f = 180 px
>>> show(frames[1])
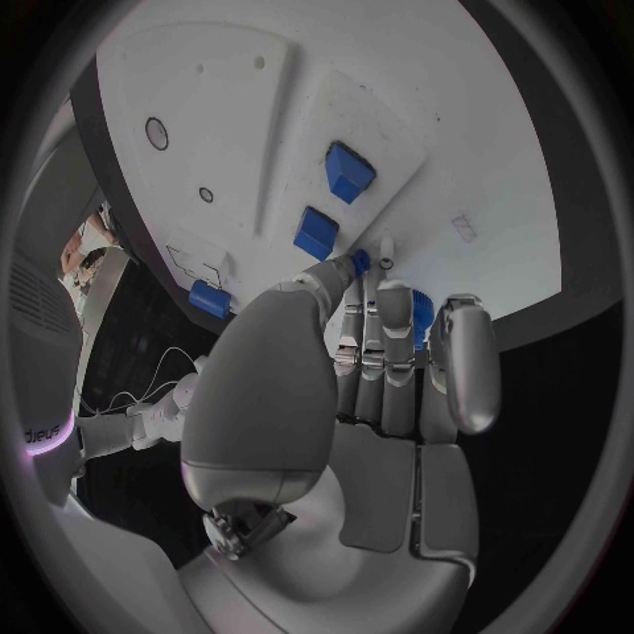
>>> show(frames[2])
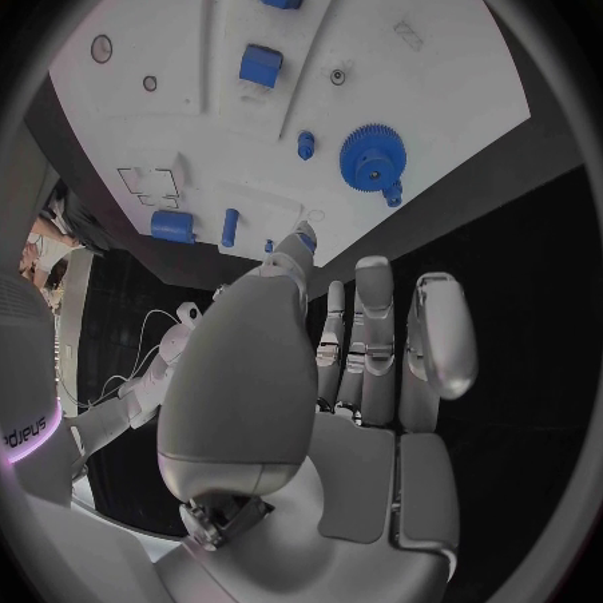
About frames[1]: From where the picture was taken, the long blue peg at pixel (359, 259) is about 11.6 cm away.
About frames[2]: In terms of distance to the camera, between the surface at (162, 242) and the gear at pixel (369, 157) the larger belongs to the surface at (162, 242).
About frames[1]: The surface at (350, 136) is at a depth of 6.0 cm.
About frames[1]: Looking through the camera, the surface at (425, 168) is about 6.6 cm away.
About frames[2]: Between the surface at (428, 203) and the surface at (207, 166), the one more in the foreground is the surface at (207, 166).
